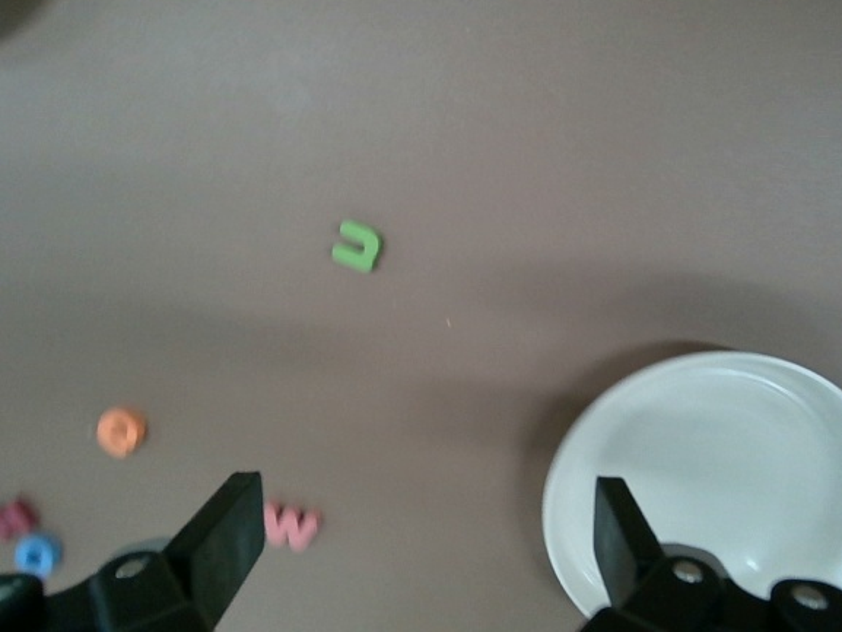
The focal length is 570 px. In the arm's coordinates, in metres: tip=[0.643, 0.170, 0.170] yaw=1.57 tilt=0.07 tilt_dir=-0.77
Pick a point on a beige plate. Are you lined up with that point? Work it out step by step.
Beige plate: pixel (731, 472)
Spot straight below the gripper: (462, 337)
Error right in the image: about 0.161 m
Error up in the image: about -0.084 m
Image right, in the arm's axes = (cos(yaw), sin(yaw)) = (cos(1.57), sin(1.57)) = (0.001, 1.000)
Image up, in the arm's axes = (-sin(yaw), cos(yaw)) = (-1.000, 0.001)
Move = error right * image right + error up * image up = 0.161 * (0.001, 1.000) + (-0.084) * (-1.000, 0.001) = (0.084, 0.161) m
Target = tip + move = (0.643, 0.170) + (0.084, 0.161) = (0.727, 0.331) m
Distance to move = sqrt(0.084^2 + 0.161^2) = 0.182 m
Lined up (within 0.02 m)? 0.182 >= 0.02, so no
